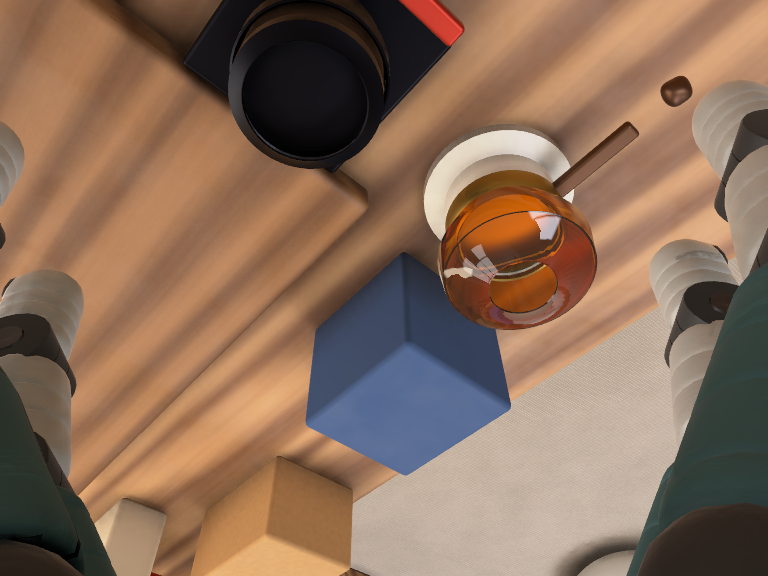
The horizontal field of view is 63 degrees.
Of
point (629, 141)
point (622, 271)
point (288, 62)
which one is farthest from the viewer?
point (622, 271)

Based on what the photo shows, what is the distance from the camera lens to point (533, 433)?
5.628 ft

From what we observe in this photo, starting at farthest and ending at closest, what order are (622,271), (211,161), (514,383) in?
(514,383) → (622,271) → (211,161)

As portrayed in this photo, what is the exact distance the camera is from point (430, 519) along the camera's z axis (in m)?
2.004

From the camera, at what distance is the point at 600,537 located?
2.085 m

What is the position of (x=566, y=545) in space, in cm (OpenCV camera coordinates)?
(62.3, 87.9, 211.9)

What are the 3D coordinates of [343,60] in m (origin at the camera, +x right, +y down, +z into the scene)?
(-0.017, -0.098, 0.267)

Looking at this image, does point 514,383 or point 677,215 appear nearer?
point 677,215

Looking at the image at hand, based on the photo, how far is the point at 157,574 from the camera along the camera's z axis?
647mm

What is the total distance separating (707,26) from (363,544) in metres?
2.058

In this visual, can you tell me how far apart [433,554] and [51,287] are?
87.86 inches

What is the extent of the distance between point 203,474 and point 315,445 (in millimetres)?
118

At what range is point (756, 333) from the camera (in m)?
0.063

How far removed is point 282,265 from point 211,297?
57mm

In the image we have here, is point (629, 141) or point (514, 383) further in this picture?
point (514, 383)

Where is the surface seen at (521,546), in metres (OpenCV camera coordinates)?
(0.470, 0.883, 2.121)

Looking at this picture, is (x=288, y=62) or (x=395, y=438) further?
(x=395, y=438)

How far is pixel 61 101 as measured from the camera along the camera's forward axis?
0.326 m

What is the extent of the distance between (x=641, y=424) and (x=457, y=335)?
1495 mm

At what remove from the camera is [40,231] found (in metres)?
0.379

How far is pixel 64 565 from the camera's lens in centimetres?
4.9

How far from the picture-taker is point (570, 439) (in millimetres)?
1734

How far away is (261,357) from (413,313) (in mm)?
164
